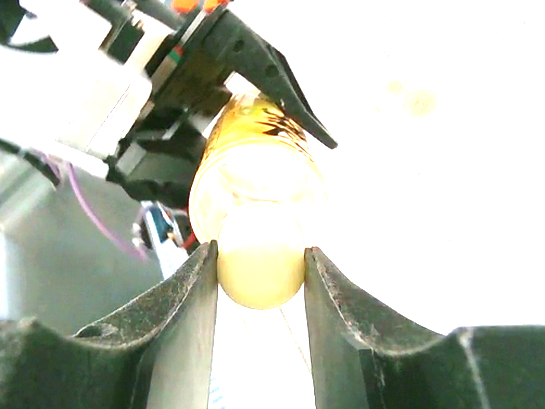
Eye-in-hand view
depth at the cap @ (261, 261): 0.141 meters
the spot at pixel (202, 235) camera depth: 0.190 meters
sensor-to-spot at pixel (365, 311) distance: 0.087 meters
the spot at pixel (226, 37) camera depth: 0.204 meters
